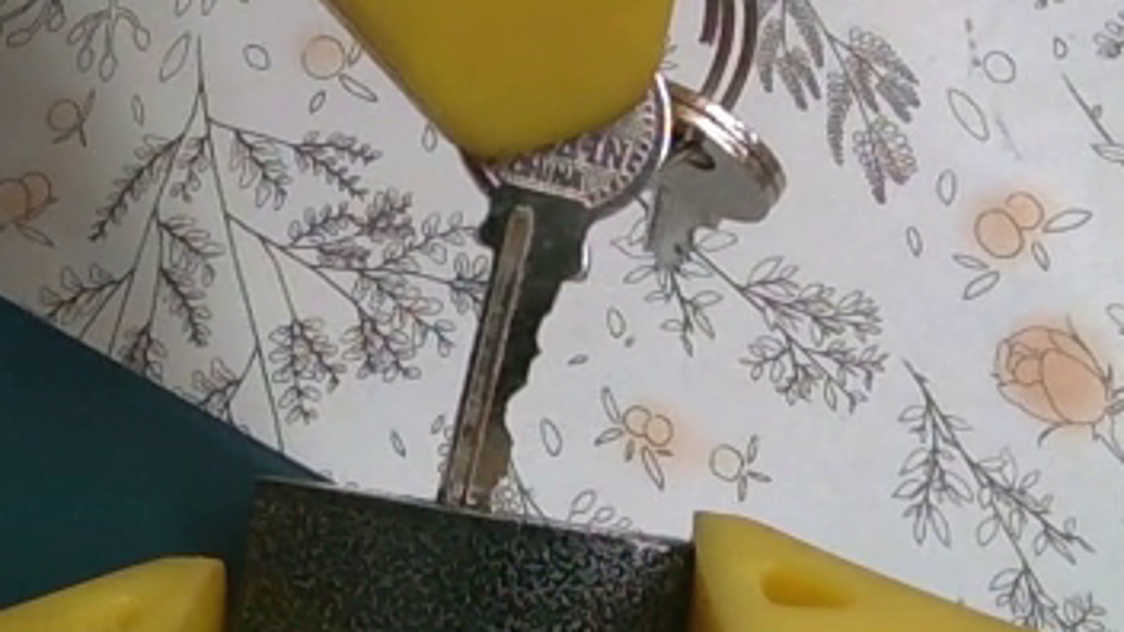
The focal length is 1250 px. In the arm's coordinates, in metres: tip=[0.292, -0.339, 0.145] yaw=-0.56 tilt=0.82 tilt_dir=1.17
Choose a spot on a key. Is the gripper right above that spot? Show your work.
Key: pixel (496, 317)
Where the gripper would land: (437, 600)
Error right in the image ≈ 0.005 m
Error up in the image ≈ 0.022 m
Image right, in the arm's axes = (cos(yaw), sin(yaw)) = (cos(-0.56), sin(-0.56)) = (0.847, -0.531)
Image up, in the arm's axes = (-sin(yaw), cos(yaw)) = (0.531, 0.847)
Move = error right * image right + error up * image up = 0.005 * (0.847, -0.531) + 0.022 * (0.531, 0.847) = (0.016, 0.016) m
Target = tip + move = (0.292, -0.339) + (0.016, 0.016) = (0.308, -0.323) m
Length of the move = sqrt(0.016^2 + 0.016^2) = 0.023 m
Lined up (within 0.02 m)? 0.023 >= 0.02, so no
